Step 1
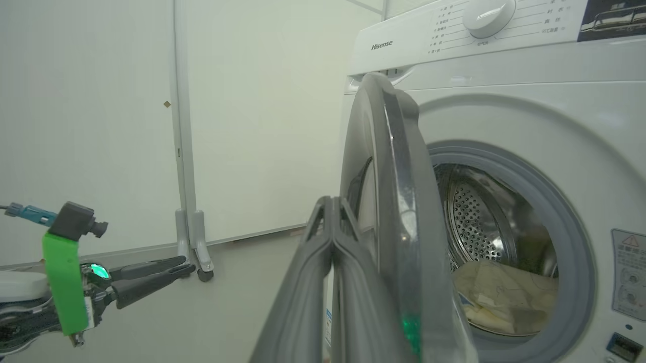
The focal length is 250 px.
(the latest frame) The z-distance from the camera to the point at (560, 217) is 0.232 m.
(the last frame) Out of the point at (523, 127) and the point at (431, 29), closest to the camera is the point at (523, 127).
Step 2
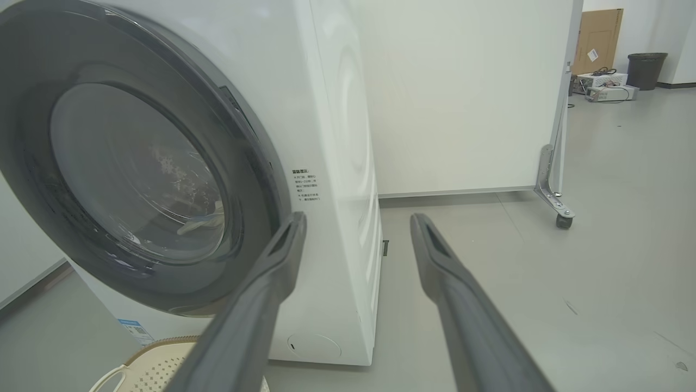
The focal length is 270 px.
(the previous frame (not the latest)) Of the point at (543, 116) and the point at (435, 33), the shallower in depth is the point at (543, 116).
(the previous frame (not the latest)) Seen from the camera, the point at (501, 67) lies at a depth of 0.249 m.
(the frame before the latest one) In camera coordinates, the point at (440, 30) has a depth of 0.302 m.
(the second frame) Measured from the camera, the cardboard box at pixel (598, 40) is 1.945 m away.
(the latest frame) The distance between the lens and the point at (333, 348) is 0.490 m.
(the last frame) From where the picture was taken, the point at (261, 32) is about 0.249 m away.
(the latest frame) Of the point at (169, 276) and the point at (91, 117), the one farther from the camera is the point at (169, 276).
